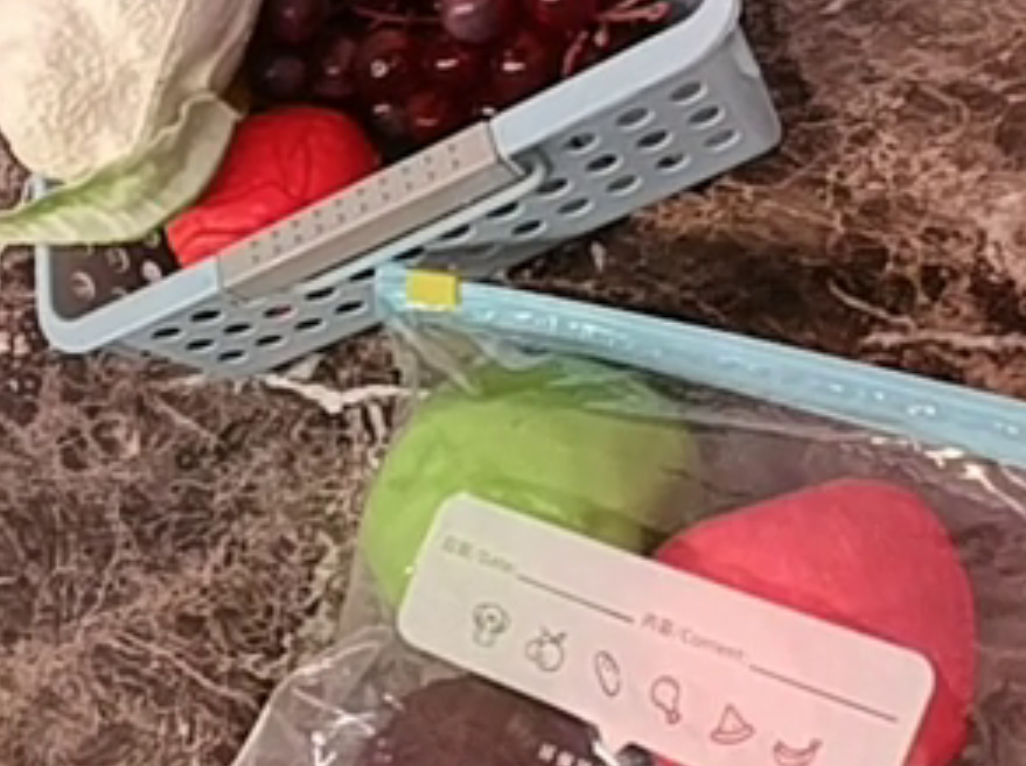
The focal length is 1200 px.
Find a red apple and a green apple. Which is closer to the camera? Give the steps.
Red apple: at (856, 554), depth ≈ 20.9 cm
Green apple: at (569, 445), depth ≈ 25.1 cm
Comparison: 20.9 < 25.1
Answer: red apple
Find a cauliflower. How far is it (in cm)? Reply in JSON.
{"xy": [124, 1], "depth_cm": 28.6}
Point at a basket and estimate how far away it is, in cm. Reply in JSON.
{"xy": [313, 271], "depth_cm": 29.9}
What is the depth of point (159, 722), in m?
0.367
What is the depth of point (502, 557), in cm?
24.3
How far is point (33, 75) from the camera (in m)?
0.292
